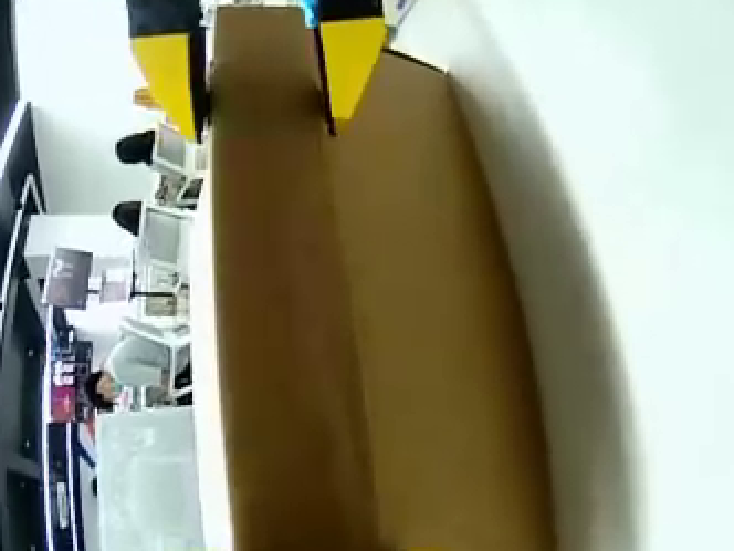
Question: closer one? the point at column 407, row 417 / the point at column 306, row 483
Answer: The point at column 306, row 483, I think.

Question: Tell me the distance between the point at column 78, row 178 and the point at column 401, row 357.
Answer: About 629.1 centimeters.

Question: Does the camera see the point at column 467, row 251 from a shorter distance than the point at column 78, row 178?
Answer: yes

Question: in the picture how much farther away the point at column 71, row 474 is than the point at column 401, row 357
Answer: by 417.0 centimeters

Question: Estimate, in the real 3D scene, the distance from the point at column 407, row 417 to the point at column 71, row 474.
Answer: ~587.9 centimeters

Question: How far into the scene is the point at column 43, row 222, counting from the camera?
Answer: Roughly 481.8 centimeters from the viewpoint.

